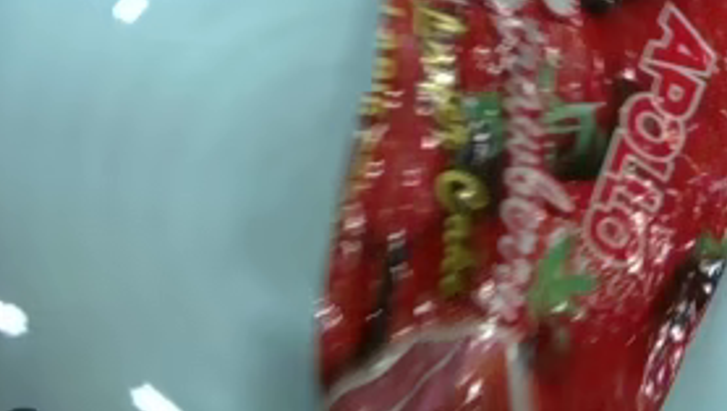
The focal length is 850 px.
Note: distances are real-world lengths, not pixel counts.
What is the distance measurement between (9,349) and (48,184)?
27 millimetres

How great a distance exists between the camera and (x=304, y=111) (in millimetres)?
122

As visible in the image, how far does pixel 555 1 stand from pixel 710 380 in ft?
0.195

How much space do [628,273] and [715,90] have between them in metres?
0.026

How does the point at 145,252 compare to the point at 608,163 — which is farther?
the point at 145,252

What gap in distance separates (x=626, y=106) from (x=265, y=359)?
2.60 inches

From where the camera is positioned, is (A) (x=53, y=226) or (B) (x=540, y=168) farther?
(A) (x=53, y=226)

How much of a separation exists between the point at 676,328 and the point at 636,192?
0.020 m

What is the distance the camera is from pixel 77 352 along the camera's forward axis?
0.443 ft

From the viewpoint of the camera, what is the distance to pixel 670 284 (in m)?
0.113

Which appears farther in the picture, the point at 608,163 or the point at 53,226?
the point at 53,226

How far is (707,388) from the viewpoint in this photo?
0.400 feet

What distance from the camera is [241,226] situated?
128mm

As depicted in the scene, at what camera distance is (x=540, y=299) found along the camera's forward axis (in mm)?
112

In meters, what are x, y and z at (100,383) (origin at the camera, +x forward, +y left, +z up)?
(0.136, 0.041, -0.027)

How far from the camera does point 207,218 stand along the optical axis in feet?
0.420

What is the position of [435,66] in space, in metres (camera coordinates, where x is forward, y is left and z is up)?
(0.110, -0.009, 0.018)

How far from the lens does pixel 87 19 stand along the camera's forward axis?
0.397 feet

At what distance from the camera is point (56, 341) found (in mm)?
135

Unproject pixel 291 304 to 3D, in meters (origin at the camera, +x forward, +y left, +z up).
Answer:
(0.130, 0.011, -0.015)
